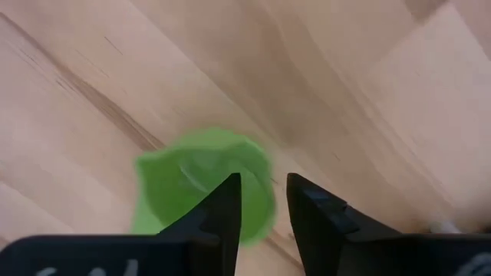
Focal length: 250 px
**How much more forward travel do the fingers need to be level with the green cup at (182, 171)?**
Approx. 2.0 cm

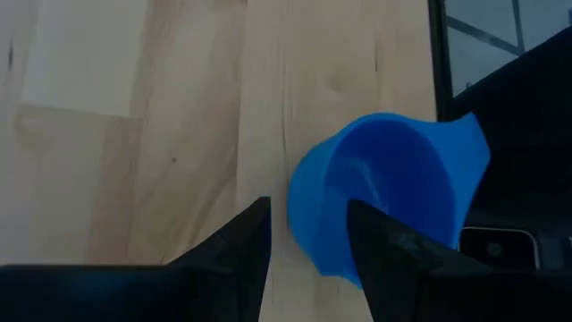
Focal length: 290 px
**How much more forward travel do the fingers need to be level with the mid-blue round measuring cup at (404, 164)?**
Approx. 4.9 cm

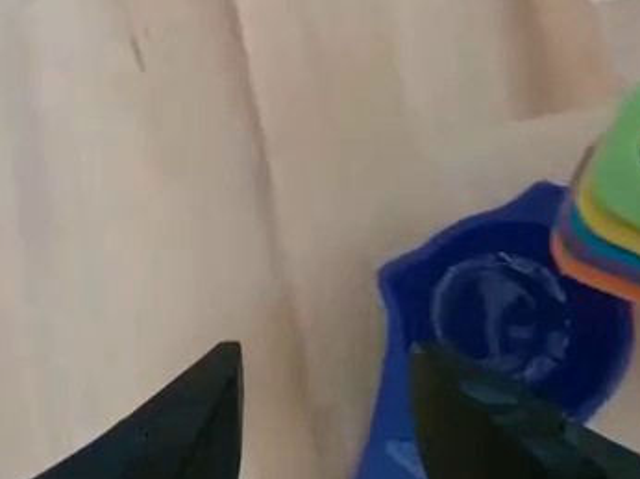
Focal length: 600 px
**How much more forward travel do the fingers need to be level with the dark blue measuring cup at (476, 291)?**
Approx. 3.5 cm

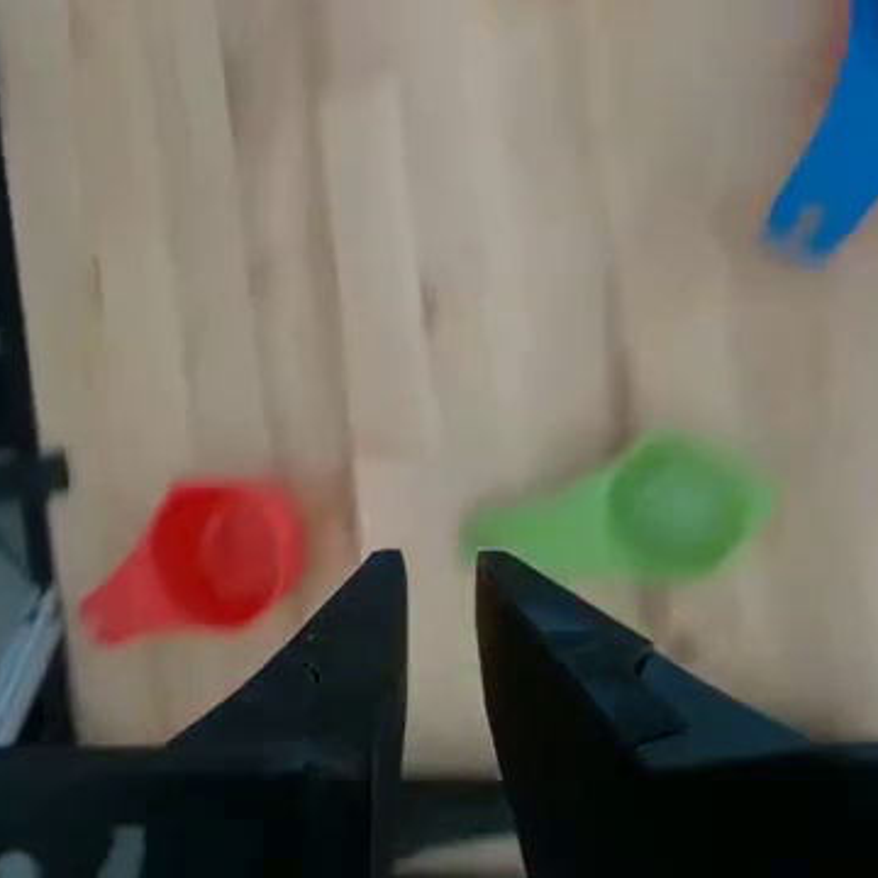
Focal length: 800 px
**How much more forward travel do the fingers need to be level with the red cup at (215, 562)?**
Approx. 27.3 cm

